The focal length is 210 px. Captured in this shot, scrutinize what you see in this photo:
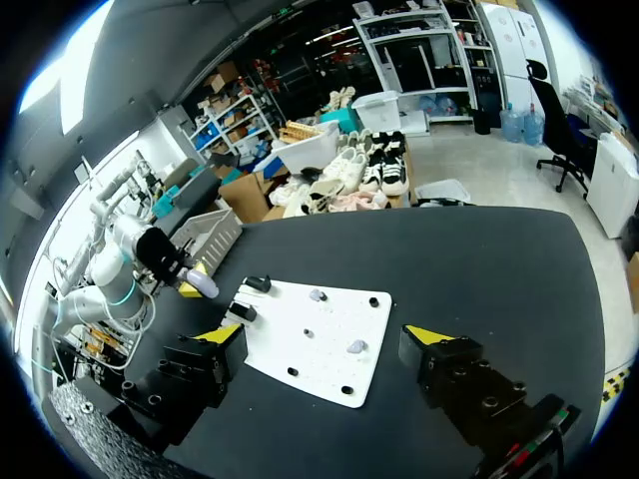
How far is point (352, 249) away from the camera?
14.45 inches

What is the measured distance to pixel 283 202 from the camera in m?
1.08

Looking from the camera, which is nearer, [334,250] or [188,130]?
[334,250]

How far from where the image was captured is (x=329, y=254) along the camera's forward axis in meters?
0.38

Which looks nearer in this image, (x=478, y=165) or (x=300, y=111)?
(x=478, y=165)

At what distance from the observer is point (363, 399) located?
19.6 cm

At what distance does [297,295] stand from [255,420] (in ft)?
0.71

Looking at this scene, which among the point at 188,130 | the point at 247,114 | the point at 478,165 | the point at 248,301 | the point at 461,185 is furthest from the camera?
the point at 188,130

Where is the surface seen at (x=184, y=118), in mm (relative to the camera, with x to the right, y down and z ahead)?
(-3420, -3247, 3549)

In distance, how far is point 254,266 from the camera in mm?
451

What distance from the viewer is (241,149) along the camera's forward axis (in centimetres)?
336.7

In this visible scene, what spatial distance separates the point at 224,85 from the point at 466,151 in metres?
3.74

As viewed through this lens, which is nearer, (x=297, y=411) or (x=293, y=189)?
(x=297, y=411)

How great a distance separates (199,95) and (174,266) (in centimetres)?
512.7

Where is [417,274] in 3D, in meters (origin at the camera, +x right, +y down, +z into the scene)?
(0.136, 0.035, 0.283)

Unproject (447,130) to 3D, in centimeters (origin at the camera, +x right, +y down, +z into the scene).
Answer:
(164.4, -160.0, 210.7)

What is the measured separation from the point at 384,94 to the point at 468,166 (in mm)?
1053

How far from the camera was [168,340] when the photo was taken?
0.41m

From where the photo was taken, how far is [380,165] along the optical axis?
841 mm

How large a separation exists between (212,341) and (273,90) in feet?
12.97

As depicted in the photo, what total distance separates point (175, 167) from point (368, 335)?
17.469 feet

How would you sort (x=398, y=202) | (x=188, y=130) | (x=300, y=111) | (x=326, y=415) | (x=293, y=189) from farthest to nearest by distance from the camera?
(x=188, y=130)
(x=300, y=111)
(x=293, y=189)
(x=398, y=202)
(x=326, y=415)

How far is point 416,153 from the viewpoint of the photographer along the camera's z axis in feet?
6.52
